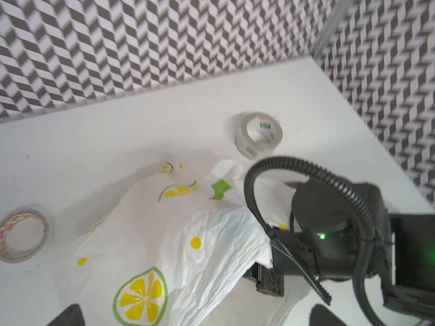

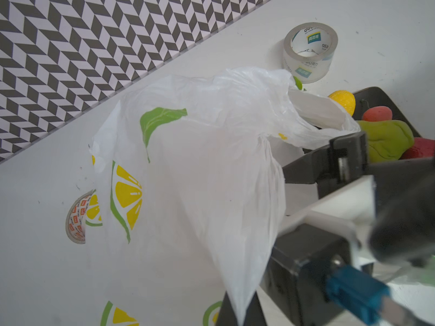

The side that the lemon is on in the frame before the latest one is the left.
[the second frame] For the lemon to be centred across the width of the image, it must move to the left.
